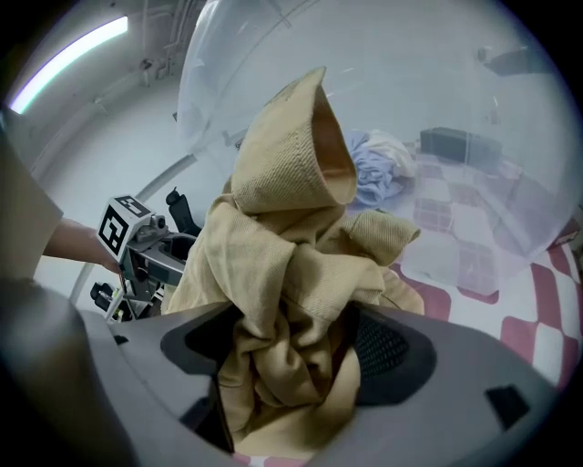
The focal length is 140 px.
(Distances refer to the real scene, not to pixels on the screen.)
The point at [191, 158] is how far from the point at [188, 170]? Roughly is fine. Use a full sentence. The point at [188, 170] and the point at [191, 158] are 0.2 m apart.
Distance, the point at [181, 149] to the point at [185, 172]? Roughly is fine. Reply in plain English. Straight-line distance, the point at [181, 149] to the point at [185, 172]: 0.4 m.
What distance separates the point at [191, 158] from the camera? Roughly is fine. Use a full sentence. Along the camera's viewing axis, the point at [191, 158] is 1.8 m out.
